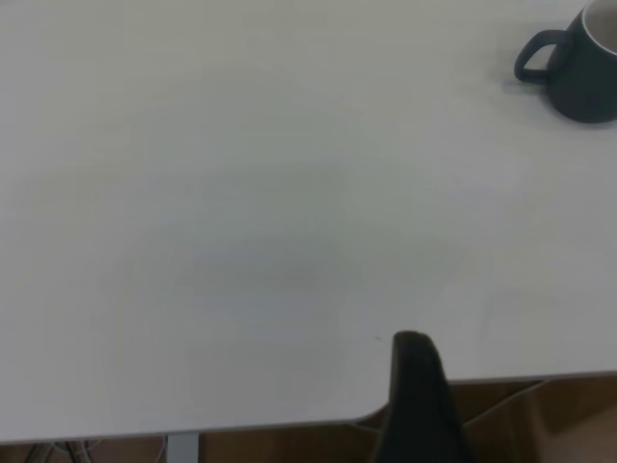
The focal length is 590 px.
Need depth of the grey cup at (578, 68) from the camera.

52.1 cm

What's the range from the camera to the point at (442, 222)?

52.3 cm

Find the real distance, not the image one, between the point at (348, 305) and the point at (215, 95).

24.9 cm

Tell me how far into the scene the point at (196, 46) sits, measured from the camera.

60.4 cm

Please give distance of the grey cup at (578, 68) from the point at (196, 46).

36.4 cm

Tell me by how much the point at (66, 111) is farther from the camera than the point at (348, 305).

7.9 cm

